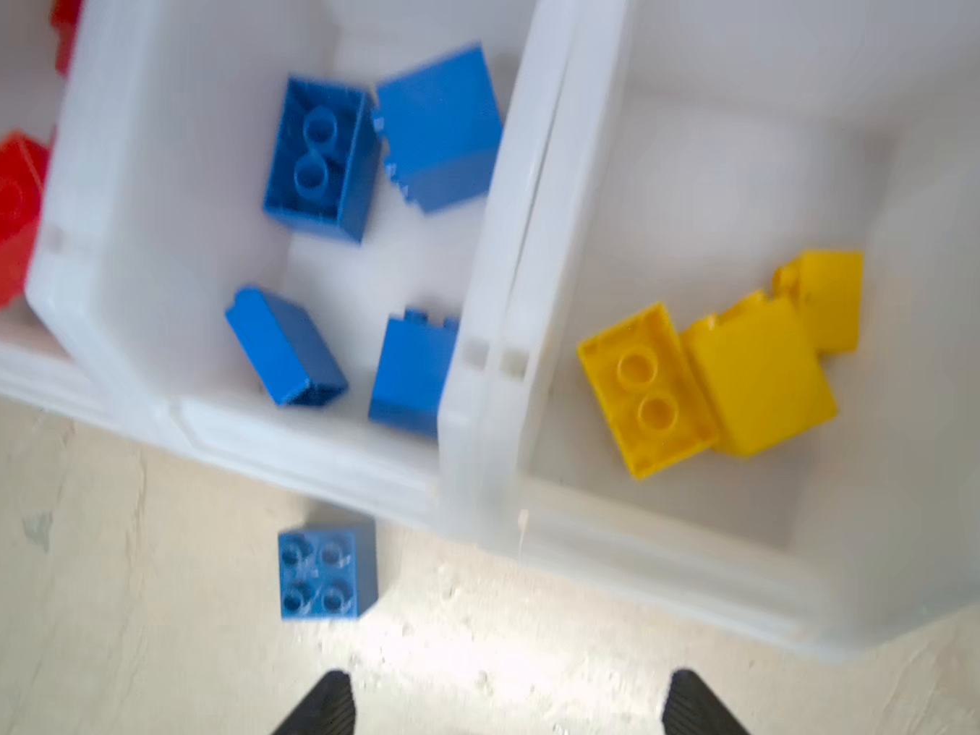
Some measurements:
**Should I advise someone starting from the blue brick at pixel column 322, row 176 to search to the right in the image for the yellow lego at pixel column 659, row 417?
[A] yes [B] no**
[A] yes

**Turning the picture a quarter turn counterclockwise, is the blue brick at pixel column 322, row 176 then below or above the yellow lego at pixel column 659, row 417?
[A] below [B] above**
[A] below

